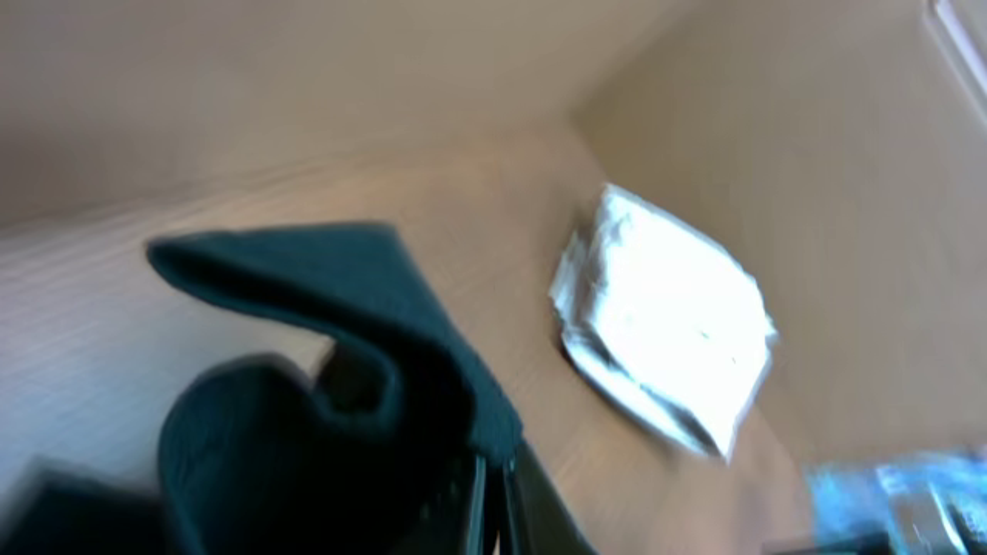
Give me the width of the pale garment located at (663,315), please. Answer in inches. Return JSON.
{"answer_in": 12}

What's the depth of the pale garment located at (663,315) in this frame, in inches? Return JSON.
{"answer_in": 24}

